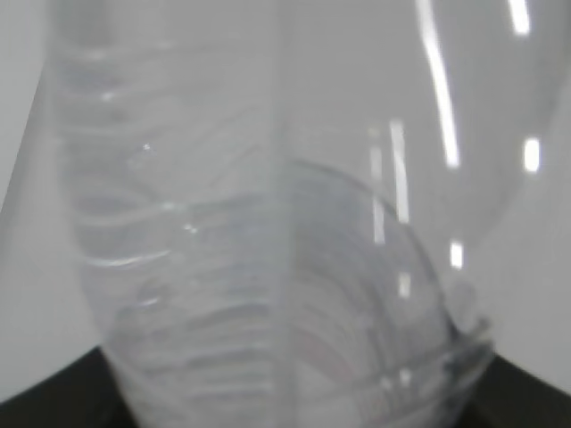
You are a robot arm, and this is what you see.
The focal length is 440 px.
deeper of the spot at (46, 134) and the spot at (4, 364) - the spot at (46, 134)
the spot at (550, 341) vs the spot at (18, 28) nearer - the spot at (550, 341)
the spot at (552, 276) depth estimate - 336 millimeters
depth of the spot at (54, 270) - 442 millimeters
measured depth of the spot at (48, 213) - 468 millimeters
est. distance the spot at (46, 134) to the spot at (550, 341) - 524 millimeters
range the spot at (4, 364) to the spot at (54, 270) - 93 millimeters
